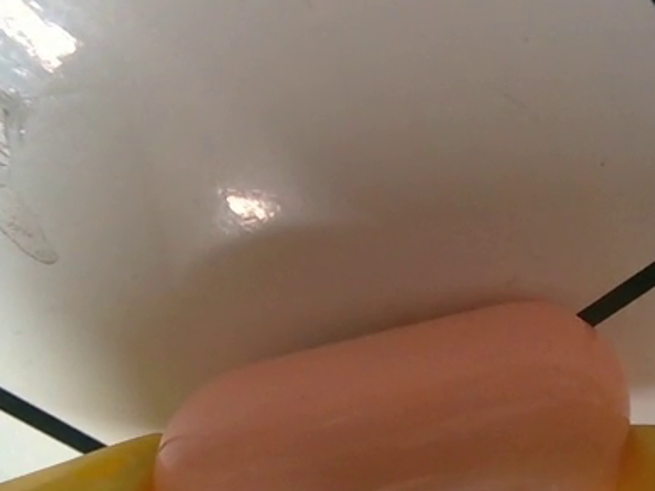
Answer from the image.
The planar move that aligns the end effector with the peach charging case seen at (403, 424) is 0 mm to the right and 16 mm up.
